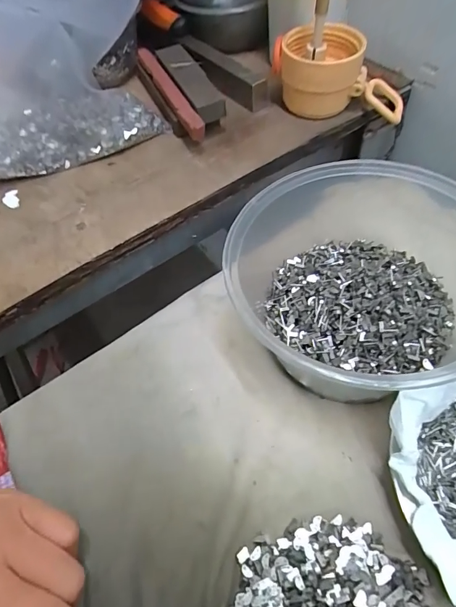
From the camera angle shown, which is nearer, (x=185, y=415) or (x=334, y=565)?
(x=334, y=565)

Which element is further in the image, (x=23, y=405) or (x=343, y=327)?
(x=23, y=405)

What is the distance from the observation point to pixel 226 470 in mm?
212

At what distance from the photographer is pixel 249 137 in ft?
1.085

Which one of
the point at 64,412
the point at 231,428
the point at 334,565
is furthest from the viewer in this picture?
the point at 64,412

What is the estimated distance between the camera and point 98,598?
19.0 centimetres

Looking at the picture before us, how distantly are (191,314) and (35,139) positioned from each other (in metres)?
0.203

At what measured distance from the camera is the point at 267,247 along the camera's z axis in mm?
313

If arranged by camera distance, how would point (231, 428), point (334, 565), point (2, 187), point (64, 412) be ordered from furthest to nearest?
1. point (2, 187)
2. point (64, 412)
3. point (231, 428)
4. point (334, 565)

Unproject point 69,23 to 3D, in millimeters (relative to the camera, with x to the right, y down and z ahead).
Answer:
(-110, -194, 277)

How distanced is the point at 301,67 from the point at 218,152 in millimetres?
85

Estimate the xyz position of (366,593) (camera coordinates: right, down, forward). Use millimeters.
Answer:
(59, 124, 171)

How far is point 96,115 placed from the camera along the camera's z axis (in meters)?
0.332

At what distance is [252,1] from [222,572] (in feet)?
1.421

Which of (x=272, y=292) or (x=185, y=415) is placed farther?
(x=272, y=292)

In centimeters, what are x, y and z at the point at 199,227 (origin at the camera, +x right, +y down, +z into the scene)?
(-2.4, -6.6, 34.5)

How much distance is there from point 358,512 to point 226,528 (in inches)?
2.57

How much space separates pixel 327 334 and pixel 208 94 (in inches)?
8.28

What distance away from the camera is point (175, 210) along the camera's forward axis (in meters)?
0.291

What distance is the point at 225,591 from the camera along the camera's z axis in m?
0.182

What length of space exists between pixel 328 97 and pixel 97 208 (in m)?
0.201

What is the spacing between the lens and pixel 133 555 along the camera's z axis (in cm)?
19.6

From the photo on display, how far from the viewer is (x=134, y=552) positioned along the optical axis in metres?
0.196
